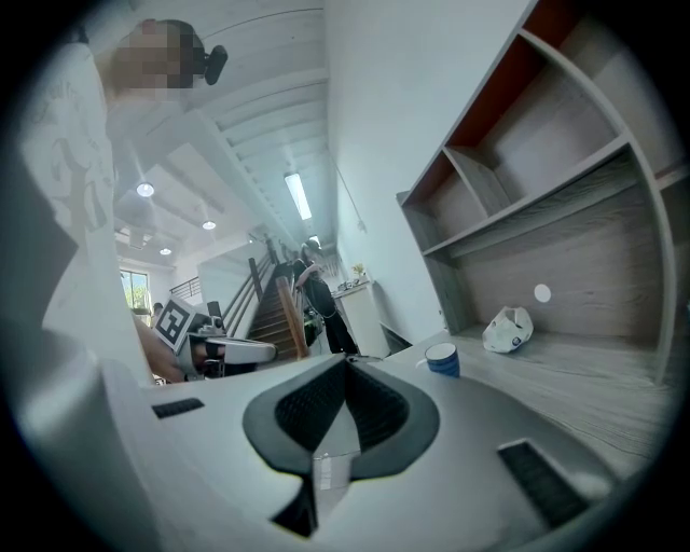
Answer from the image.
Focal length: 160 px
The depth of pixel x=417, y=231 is 60 centimetres.
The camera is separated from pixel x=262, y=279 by 443 centimetres.
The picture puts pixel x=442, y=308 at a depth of 56 centimetres.
